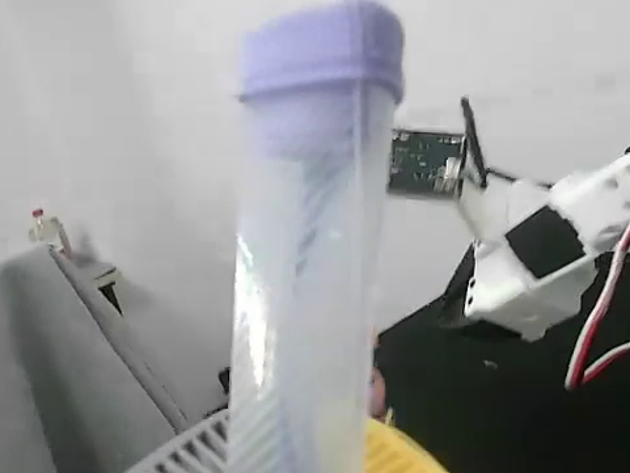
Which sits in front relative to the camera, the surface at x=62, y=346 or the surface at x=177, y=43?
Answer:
the surface at x=62, y=346
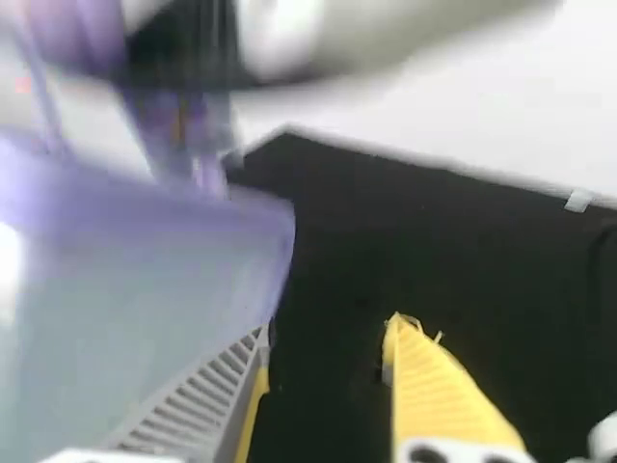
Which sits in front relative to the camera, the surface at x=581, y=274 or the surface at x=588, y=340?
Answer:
the surface at x=588, y=340
